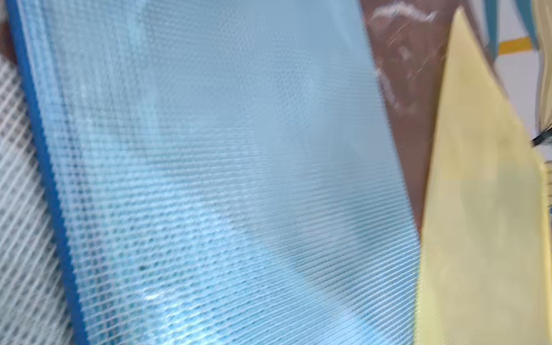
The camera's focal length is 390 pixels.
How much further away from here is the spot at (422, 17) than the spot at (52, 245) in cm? The difference in camera distance, the spot at (422, 17) minus the spot at (52, 245), is 28.0 cm.
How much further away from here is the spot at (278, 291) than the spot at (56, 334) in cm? The difference in camera distance, the spot at (278, 291) minus the spot at (56, 334), is 7.0 cm.
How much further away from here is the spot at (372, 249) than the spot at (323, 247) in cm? The difference in camera distance, the spot at (372, 249) minus the spot at (323, 247), is 3.4 cm.
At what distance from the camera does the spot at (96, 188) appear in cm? The estimated depth of the spot at (96, 188) from the camera is 12.9 cm.
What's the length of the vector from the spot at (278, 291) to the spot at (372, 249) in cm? distance from the spot at (278, 291) to the spot at (372, 249) is roughly 8.6 cm
